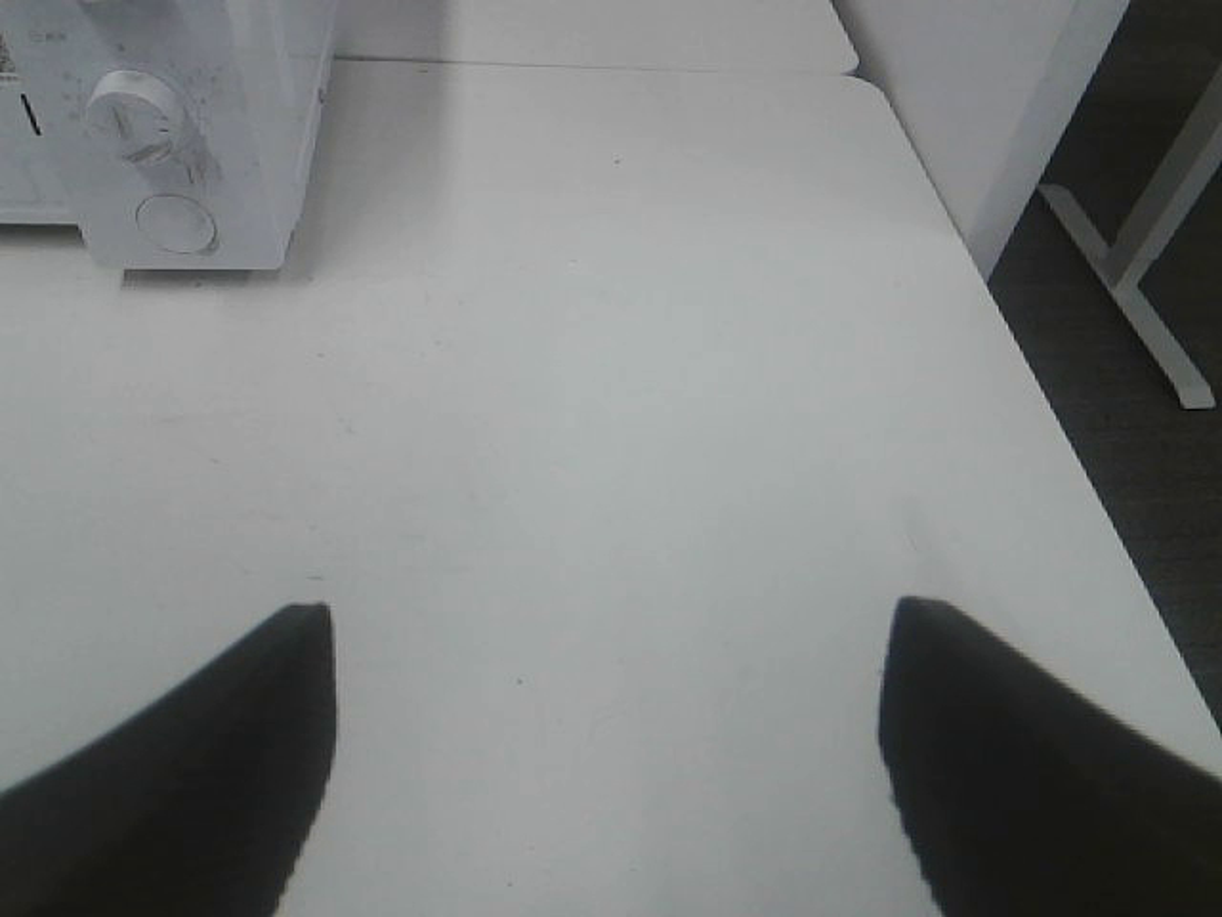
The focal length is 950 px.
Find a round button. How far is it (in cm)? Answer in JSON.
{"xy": [172, 220], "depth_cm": 47.7}
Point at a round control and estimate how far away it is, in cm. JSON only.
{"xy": [134, 113], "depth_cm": 41.6}
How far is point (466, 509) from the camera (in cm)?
43.7
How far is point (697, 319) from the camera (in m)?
0.535
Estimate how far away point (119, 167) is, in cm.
45.1
